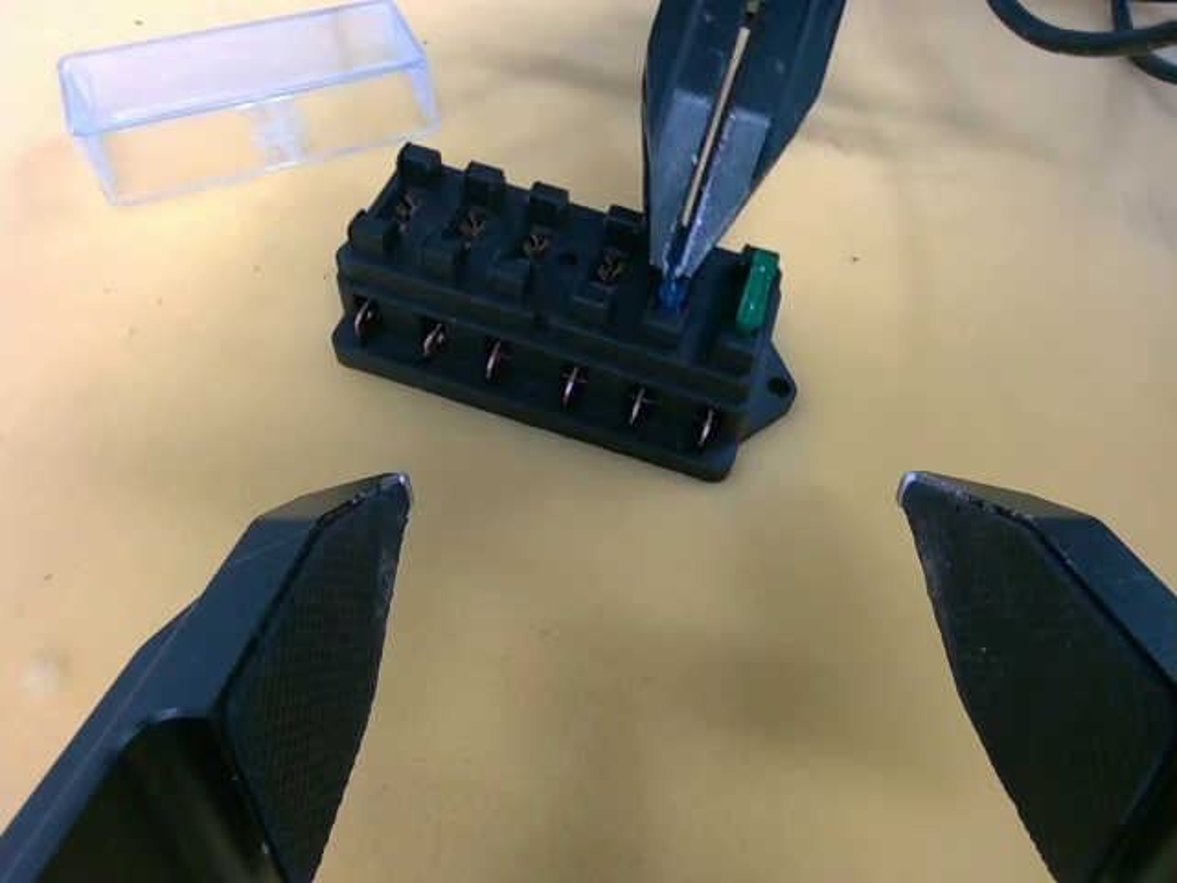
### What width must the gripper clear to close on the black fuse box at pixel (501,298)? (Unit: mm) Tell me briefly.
About 46 millimeters, judging by the image.

